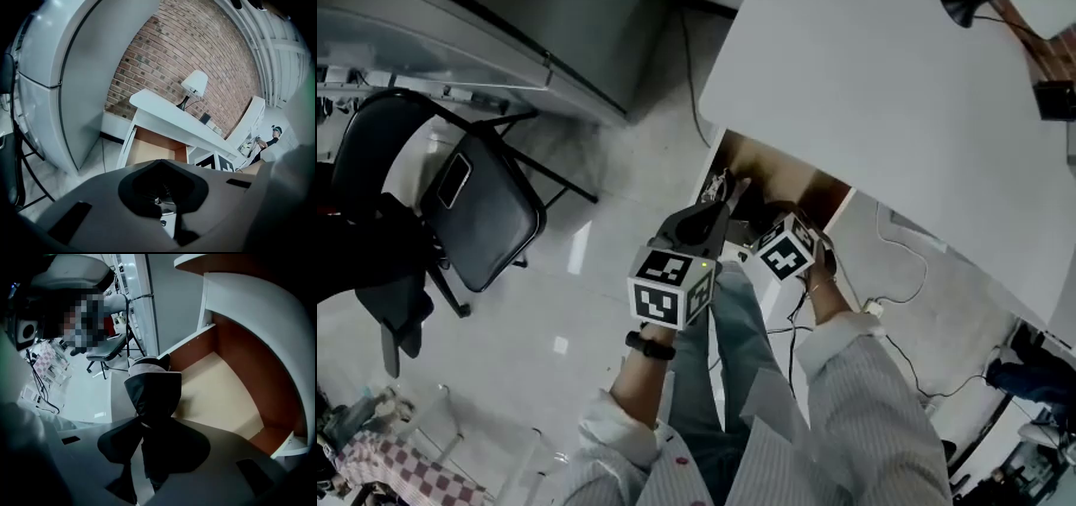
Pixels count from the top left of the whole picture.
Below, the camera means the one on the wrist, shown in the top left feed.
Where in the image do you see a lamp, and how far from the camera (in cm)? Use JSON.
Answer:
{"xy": [194, 84], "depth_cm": 48.7}

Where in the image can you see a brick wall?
(197, 44)

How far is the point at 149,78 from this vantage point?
61.3cm

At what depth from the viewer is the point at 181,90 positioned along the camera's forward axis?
70.7cm

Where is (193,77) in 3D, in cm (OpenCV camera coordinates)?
(27.6, -37.3, 49.3)

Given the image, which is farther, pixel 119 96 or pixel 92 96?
pixel 119 96

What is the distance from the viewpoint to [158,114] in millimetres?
171

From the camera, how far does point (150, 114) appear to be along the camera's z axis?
22.4 cm

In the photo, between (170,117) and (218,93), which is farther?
(218,93)

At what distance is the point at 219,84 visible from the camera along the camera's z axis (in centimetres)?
70.9

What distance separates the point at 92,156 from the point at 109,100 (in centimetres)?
57.6

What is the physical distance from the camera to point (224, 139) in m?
1.325

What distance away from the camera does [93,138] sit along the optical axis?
0.597 meters

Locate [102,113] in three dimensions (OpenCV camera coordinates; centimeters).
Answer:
(-55.3, -11.6, 63.6)

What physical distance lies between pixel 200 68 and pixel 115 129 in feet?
3.740

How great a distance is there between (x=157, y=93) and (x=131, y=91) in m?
0.246

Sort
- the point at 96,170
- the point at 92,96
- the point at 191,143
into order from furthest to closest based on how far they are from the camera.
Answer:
the point at 96,170, the point at 92,96, the point at 191,143

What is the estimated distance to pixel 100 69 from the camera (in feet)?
0.969

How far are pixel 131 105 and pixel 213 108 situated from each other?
1.036 meters
